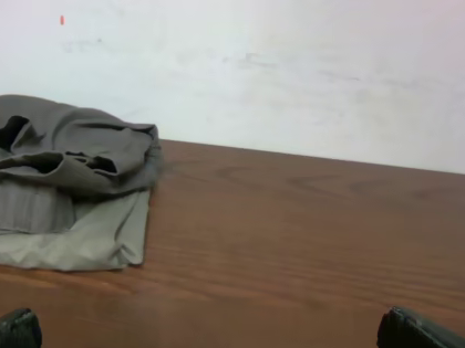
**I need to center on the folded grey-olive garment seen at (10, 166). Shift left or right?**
Left

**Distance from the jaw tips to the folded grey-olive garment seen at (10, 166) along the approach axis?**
22.7 centimeters

